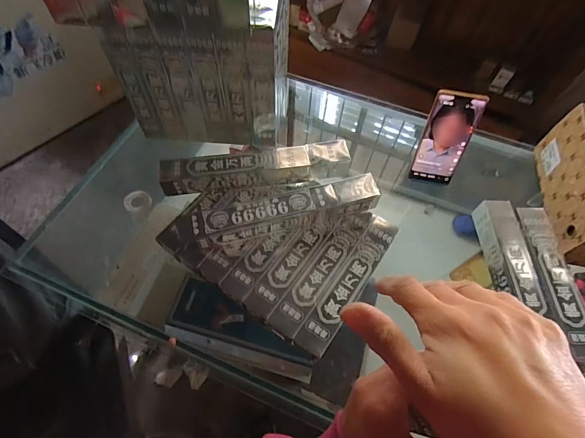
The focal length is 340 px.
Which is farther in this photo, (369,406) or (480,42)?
(480,42)

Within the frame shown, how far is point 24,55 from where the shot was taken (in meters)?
1.315

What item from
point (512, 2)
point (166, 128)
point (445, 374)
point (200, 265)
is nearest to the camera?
point (445, 374)

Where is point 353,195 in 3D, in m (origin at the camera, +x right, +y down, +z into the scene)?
(0.089, -0.034, 0.497)

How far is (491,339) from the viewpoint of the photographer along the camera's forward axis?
0.570 feet

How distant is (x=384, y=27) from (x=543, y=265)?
1.307 m

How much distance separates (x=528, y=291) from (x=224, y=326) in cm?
47.0

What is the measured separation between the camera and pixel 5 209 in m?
1.353

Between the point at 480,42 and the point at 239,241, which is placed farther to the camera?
the point at 480,42

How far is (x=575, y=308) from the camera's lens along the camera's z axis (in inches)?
17.87

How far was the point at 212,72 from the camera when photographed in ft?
1.675

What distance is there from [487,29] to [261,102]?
4.076 ft

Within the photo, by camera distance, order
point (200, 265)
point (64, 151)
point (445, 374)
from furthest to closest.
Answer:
point (64, 151) → point (200, 265) → point (445, 374)

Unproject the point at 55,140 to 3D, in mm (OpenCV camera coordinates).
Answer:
(-1054, -348, 1507)

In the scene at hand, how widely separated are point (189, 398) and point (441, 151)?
1.072m

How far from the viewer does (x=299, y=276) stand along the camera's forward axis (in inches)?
18.59

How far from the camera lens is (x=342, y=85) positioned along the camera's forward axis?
1.575 meters

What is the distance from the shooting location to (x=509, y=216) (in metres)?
0.528

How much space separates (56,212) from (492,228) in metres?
0.701

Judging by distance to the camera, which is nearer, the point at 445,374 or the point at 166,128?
the point at 445,374

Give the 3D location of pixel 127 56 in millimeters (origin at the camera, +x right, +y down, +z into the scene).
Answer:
(-238, -233, 492)

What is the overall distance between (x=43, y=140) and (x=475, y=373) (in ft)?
6.336

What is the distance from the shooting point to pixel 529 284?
47.4 centimetres
